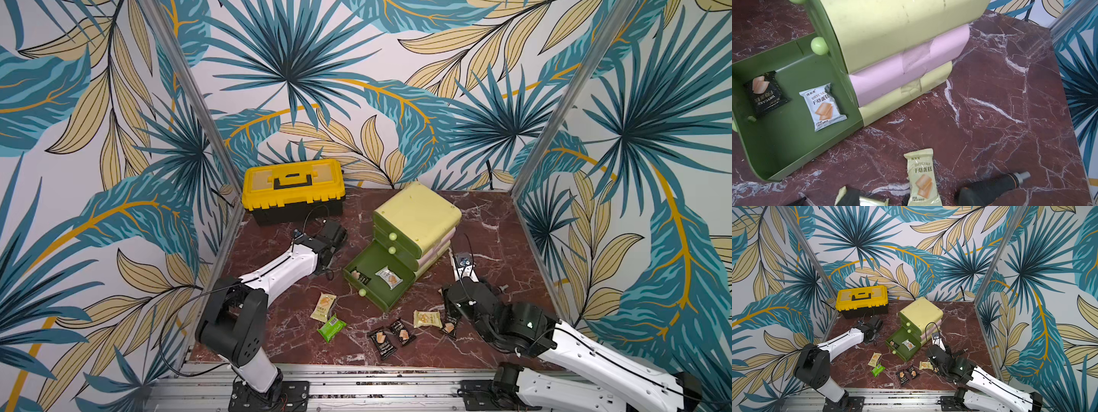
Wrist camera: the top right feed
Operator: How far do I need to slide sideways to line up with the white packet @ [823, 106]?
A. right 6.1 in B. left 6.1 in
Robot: B.
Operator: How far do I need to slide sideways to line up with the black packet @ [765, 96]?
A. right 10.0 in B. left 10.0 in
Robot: B.
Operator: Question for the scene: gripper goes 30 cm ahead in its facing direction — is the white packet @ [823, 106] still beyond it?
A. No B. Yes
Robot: A.
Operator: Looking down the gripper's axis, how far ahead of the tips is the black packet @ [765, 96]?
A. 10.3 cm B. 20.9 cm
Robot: B.
